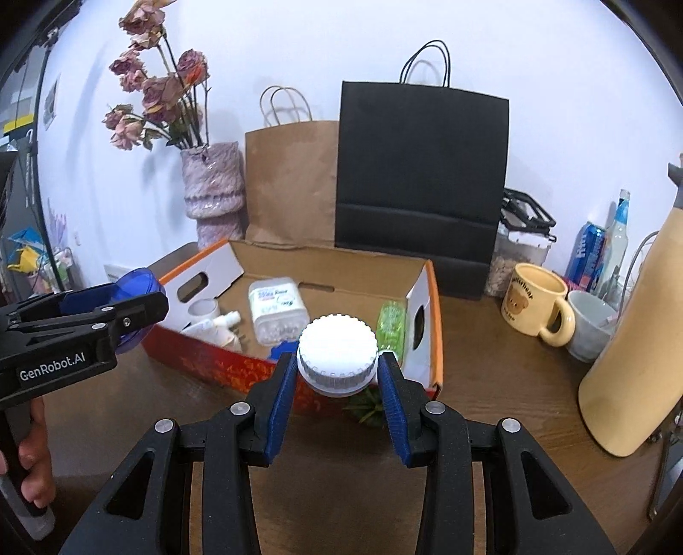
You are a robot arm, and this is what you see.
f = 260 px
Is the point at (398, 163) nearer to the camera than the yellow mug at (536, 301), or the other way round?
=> Going with the yellow mug at (536, 301).
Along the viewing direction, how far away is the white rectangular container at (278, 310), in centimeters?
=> About 28.1 cm.
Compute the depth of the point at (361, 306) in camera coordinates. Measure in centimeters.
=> Somewhere near 36.3 cm.
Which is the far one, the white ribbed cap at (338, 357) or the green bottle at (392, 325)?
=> The green bottle is the farther one.
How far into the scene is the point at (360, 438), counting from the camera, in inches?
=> The point at (360, 438) sits about 7.6 in away.
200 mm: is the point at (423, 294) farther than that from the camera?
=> Yes
